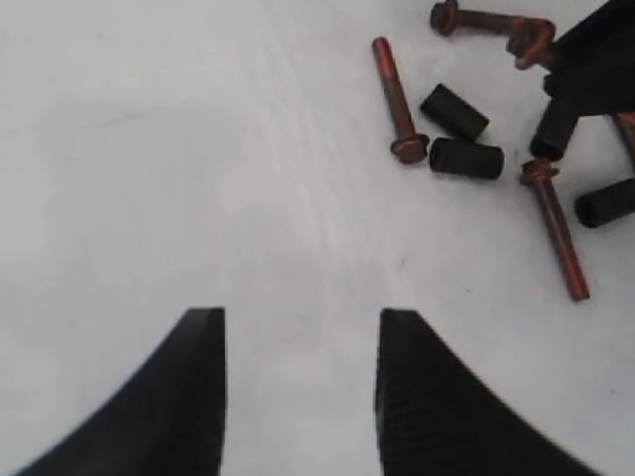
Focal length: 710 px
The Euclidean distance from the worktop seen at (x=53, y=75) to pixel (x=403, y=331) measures twenty-six centimetres.
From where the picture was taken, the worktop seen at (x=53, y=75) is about thirty-one centimetres away.
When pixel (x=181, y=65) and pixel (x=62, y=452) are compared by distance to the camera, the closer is pixel (x=62, y=452).
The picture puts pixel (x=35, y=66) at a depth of thirty-one centimetres.
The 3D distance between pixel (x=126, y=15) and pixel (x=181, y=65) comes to four centimetres.
